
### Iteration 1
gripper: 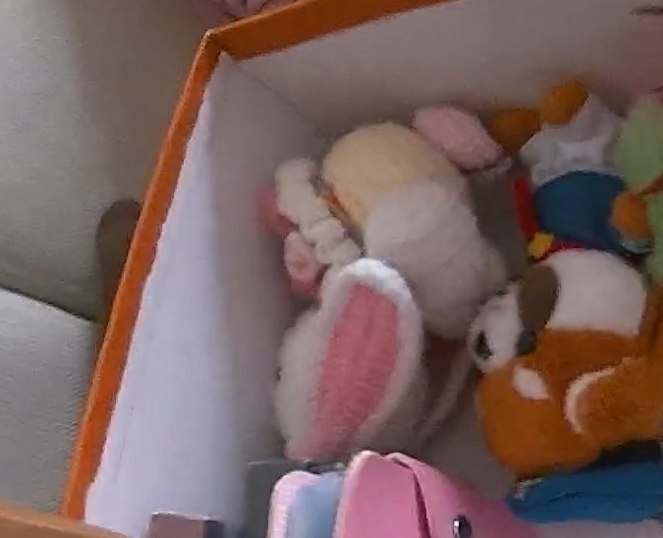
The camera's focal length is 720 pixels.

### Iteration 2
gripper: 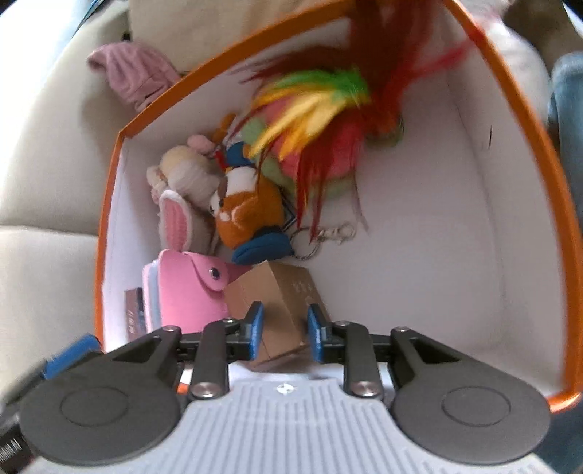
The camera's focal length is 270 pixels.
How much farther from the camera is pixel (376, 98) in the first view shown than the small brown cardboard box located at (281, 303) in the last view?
10.1 cm

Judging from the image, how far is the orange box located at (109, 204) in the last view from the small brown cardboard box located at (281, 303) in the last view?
18.1 cm

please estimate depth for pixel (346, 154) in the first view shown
22.7 cm

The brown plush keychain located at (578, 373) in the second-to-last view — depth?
17.2 cm

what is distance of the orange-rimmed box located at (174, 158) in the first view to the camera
22.3 cm

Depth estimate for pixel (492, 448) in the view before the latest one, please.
19.5 cm

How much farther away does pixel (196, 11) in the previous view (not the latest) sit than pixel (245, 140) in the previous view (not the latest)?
20.3 cm

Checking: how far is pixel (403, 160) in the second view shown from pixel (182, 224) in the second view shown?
18.0 cm

